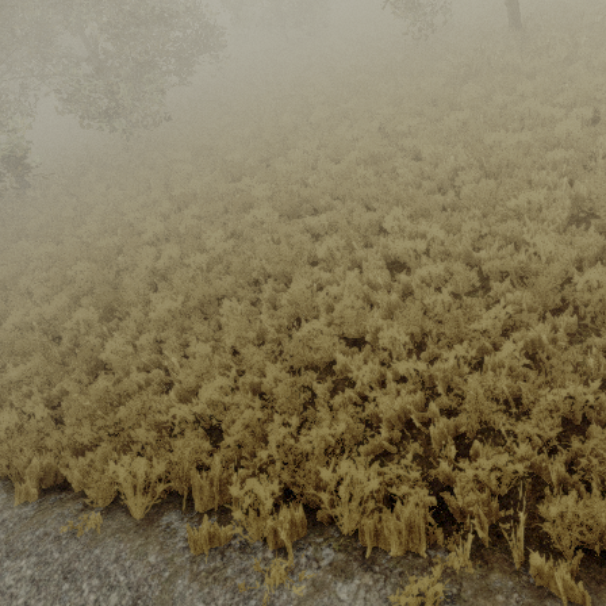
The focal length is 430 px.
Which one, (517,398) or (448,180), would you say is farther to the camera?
(448,180)

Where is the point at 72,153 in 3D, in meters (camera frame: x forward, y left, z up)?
(24.15, 11.91, 7.90)

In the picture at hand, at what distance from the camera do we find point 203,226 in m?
10.9

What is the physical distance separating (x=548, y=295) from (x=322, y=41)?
26.7m

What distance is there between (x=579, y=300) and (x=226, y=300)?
549 cm

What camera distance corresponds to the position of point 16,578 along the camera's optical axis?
5031 millimetres

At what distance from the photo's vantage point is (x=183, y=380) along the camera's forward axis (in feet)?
21.6

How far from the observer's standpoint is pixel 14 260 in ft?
45.7

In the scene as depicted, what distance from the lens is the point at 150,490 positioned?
17.1 ft

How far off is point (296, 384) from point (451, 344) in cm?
206

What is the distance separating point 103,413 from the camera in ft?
22.8

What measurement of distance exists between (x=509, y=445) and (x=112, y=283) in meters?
9.40

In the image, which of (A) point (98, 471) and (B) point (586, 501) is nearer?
(B) point (586, 501)

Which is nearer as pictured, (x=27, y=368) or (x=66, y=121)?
(x=27, y=368)

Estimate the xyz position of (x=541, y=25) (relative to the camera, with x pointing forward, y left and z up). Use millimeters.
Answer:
(14163, -8483, 9881)

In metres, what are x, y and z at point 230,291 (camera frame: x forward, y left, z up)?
(8.36, 1.31, 0.23)

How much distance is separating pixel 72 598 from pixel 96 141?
26.3m

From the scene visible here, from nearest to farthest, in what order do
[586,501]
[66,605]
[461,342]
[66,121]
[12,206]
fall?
1. [586,501]
2. [66,605]
3. [461,342]
4. [12,206]
5. [66,121]

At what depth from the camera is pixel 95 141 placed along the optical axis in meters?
25.9

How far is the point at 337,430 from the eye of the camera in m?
4.88

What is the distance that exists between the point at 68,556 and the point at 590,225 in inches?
321

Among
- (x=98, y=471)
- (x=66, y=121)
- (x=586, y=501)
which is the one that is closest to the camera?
(x=586, y=501)

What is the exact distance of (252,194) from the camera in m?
11.3
